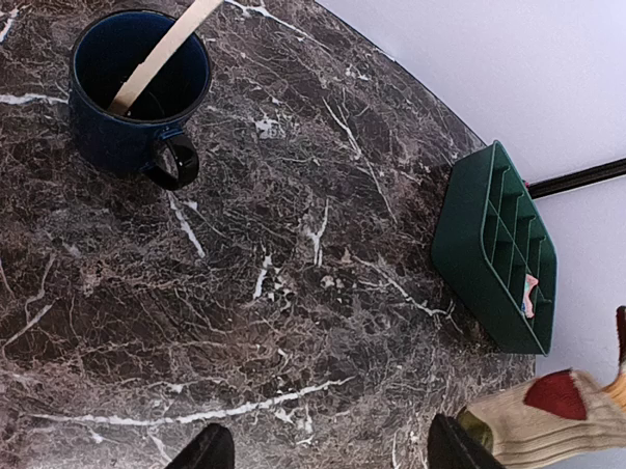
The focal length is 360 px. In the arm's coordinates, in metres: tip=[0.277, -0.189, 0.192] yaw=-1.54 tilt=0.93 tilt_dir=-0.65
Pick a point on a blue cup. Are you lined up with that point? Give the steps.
Blue cup: pixel (126, 145)
Going straight down, the gripper lands at: (163, 374)
Gap right in the picture ≈ -0.052 m
Gap up in the picture ≈ 0.138 m
Picture right, in the arm's axes = (cos(yaw), sin(yaw)) = (cos(-1.54), sin(-1.54)) = (0.031, -1.000)
Picture up, in the arm's axes = (-sin(yaw), cos(yaw)) = (1.000, 0.031)
Move = gap right × picture right + gap up × picture up = -0.052 × (0.031, -1.000) + 0.138 × (1.000, 0.031) = (0.136, 0.056) m
Target = tip + move = (0.277, -0.189) + (0.136, 0.056) = (0.413, -0.133) m
Length of the move = √(0.136² + 0.056²) = 0.147 m
Lined up (within 0.02 m)? 0.147 ≥ 0.02, so no
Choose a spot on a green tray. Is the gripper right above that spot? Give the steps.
Green tray: pixel (492, 241)
Going straight down, the gripper lands at: (163, 374)
Gap right in the picture ≈ 0.393 m
Gap up in the picture ≈ 0.151 m
Picture right, in the arm's axes = (cos(yaw), sin(yaw)) = (cos(-1.54), sin(-1.54)) = (0.031, -1.000)
Picture up, in the arm's axes = (-sin(yaw), cos(yaw)) = (1.000, 0.031)
Move = gap right × picture right + gap up × picture up = 0.393 × (0.031, -1.000) + 0.151 × (1.000, 0.031) = (0.163, -0.388) m
Target = tip + move = (0.277, -0.189) + (0.163, -0.388) = (0.440, -0.577) m
Length of the move = √(0.163² + (-0.388)²) = 0.421 m
Lined up (within 0.02 m)? 0.421 ≥ 0.02, so no
